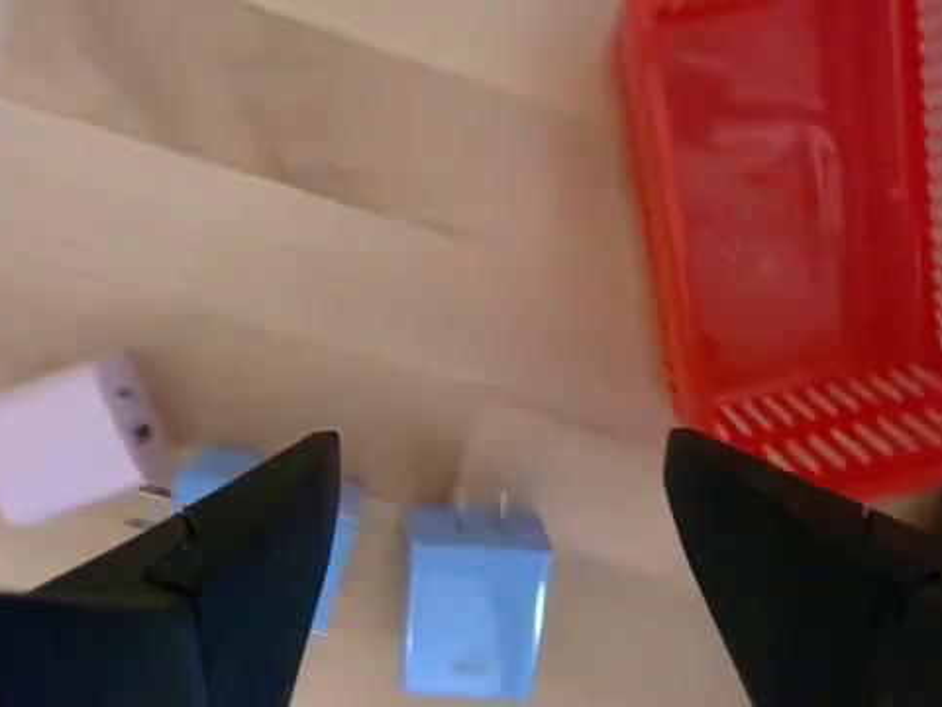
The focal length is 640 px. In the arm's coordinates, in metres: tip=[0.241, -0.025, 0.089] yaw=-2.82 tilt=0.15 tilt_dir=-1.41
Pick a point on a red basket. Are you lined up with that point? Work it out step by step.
Red basket: at (827, 236)
Going straight down, the gripper lands at: (476, 339)
Gap right in the picture ≈ 0.114 m
Gap up in the picture ≈ 0.034 m
Picture right, in the arm's axes = (cos(yaw), sin(yaw)) = (cos(-2.82), sin(-2.82)) = (-0.949, -0.316)
Picture up, in the arm's axes = (-sin(yaw), cos(yaw)) = (0.316, -0.949)
Move = gap right · picture right + gap up · picture up = 0.114 · (-0.949, -0.316) + 0.034 · (0.316, -0.949) = (-0.097, -0.068) m
Target = tip + move = (0.241, -0.025) + (-0.097, -0.068) = (0.144, -0.093) m
Length of the move = √((-0.097)² + (-0.068)²) = 0.118 m
Lined up (within 0.02 m)? 0.118 ≥ 0.02, so no
